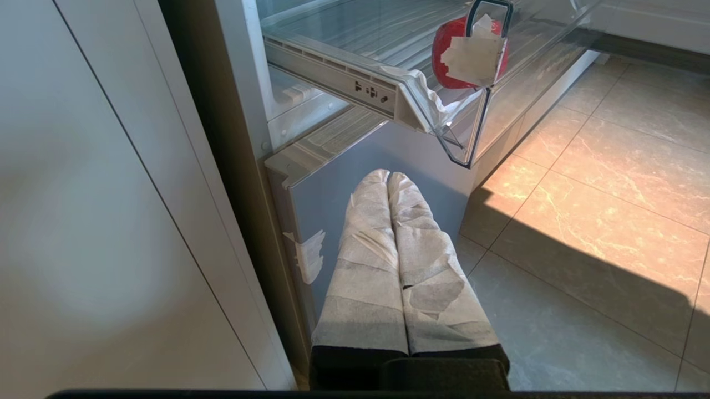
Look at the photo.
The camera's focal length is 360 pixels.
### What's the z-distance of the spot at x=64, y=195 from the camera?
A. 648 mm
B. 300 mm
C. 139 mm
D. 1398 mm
B

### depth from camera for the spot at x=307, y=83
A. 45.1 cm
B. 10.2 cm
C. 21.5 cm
A

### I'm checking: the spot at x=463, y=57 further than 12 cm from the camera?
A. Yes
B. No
A

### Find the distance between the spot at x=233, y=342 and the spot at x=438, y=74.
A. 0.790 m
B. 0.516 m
B

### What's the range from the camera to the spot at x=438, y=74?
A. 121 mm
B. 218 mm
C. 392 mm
C

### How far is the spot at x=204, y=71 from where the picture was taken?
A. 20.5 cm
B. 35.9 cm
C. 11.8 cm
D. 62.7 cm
B

